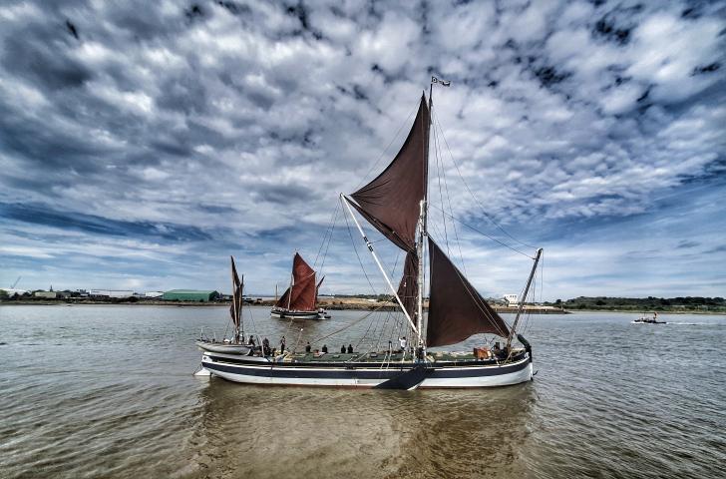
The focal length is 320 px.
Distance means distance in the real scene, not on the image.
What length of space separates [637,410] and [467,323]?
1119 centimetres

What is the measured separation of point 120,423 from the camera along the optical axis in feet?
55.0

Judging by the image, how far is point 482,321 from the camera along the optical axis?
25.2 meters

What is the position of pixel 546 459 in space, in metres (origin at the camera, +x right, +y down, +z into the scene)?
(8.02, 9.58, 13.86)

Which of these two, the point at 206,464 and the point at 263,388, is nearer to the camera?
the point at 206,464

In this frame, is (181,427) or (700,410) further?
(700,410)

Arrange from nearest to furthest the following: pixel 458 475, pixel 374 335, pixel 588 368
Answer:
pixel 458 475, pixel 588 368, pixel 374 335

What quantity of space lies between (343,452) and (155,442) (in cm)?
886

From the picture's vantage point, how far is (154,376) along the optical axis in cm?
2642

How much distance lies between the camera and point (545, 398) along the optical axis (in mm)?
22172

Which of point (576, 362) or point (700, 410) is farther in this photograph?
point (576, 362)

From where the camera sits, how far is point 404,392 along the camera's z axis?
76.3 feet

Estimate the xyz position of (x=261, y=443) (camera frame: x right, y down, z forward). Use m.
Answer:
(-4.73, 9.53, 14.87)

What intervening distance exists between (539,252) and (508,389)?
35.4 ft

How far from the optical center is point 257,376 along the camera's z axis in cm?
2441

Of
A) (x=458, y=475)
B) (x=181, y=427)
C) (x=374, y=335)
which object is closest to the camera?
(x=458, y=475)

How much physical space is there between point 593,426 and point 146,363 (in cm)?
3636

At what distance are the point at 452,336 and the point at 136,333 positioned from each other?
54.2 meters

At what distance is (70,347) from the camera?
1519 inches

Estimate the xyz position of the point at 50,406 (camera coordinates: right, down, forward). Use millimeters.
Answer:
(-18598, 9937, 18922)

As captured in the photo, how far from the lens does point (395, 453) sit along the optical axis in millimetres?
14273

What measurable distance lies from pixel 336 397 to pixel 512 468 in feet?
39.6

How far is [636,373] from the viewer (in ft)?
98.7
